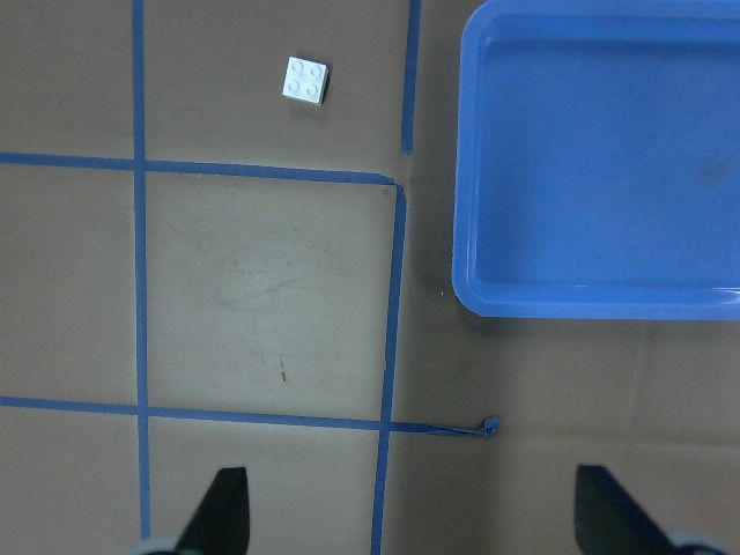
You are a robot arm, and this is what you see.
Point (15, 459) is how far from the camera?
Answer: About 0.54 m.
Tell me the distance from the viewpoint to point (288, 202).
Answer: About 0.49 m.
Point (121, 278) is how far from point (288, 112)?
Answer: About 0.22 m.
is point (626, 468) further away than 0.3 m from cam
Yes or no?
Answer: Yes.
